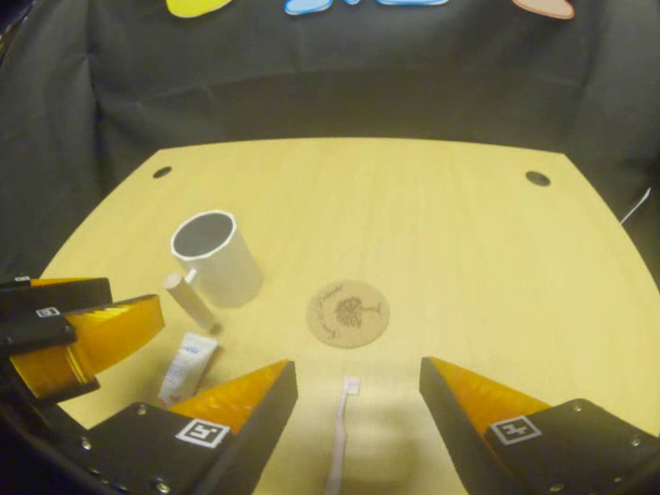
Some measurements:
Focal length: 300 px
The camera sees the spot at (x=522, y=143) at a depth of 20 inches.
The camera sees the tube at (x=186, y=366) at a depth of 11 inches.
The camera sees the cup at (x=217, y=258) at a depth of 11 inches.
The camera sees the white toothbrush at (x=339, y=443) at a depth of 8 inches.
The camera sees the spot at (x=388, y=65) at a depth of 19 inches.
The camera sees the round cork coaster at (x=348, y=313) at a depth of 13 inches.
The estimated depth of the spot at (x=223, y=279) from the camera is 12 inches.
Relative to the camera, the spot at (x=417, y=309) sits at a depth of 13 inches.
